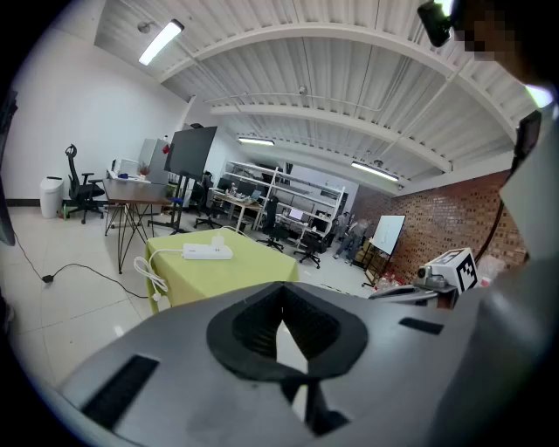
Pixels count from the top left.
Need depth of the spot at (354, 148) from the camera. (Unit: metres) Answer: About 2.72 meters
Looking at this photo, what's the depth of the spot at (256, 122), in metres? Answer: About 3.03 meters
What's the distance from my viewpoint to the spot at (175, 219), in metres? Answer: About 2.47 meters
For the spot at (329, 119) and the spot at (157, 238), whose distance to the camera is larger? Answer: The spot at (329, 119)
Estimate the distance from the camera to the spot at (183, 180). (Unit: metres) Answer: About 2.85 meters
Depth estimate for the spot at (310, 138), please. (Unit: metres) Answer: About 3.03 meters
